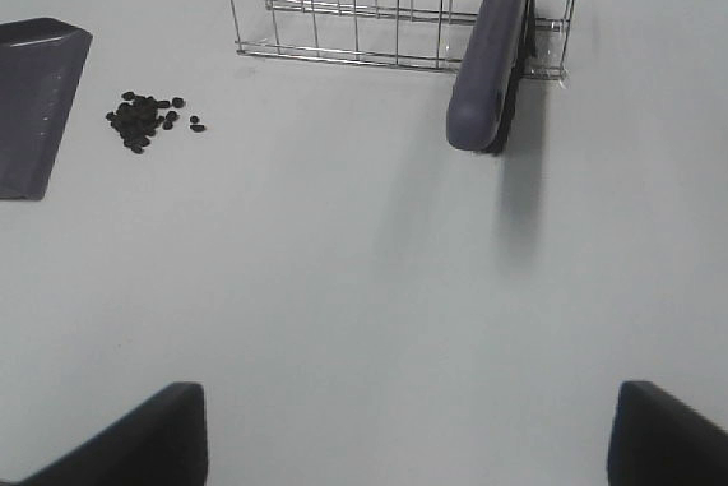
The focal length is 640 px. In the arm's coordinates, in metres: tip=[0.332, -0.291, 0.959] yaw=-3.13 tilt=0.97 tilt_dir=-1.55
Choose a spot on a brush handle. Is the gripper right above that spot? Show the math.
Brush handle: at (491, 66)
Where the gripper would land: below the picture
Error right in the picture ≈ 0.049 m
Error up in the picture ≈ 0.249 m
Picture right, in the arm's axes = (cos(yaw), sin(yaw)) = (cos(-3.13), sin(-3.13)) = (-1.000, -0.012)
Picture up, in the arm's axes = (-sin(yaw), cos(yaw)) = (0.012, -1.000)
Move = error right × picture right + error up × picture up = 0.049 × (-1.000, -0.012) + 0.249 × (0.012, -1.000) = (-0.046, -0.250) m
Goal = tip + move = (0.332, -0.291) + (-0.046, -0.250) = (0.286, -0.541) m
Distance to move = √((-0.046)² + (-0.250)²) = 0.254 m
Lined up (within 0.02 m)? 0.254 ≥ 0.02, so no
